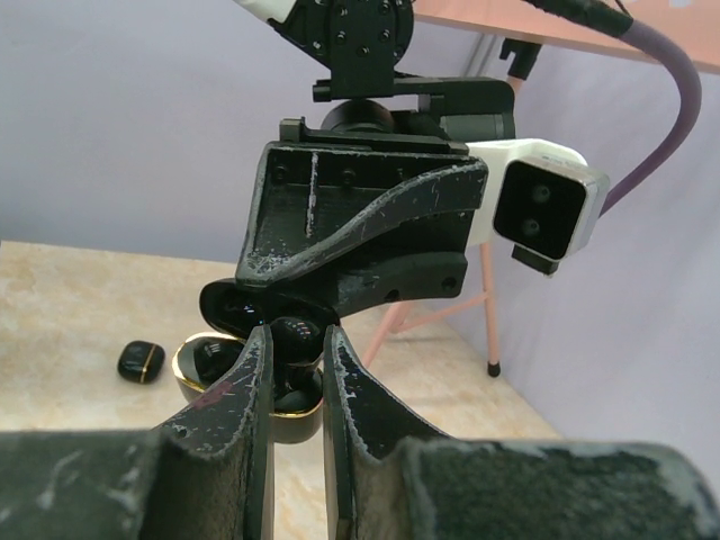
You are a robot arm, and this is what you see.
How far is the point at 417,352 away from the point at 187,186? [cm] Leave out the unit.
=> 44.7
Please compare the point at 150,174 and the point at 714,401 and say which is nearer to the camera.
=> point at 714,401
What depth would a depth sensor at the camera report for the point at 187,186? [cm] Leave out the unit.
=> 75.0
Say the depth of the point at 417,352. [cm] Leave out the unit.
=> 76.9
